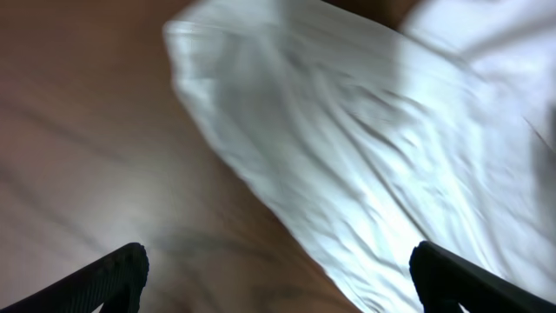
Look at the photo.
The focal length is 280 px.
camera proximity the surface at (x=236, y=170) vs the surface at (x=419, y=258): the surface at (x=419, y=258)
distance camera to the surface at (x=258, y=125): 0.242 m
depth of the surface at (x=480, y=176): 0.306 m
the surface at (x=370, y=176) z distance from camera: 0.274 m
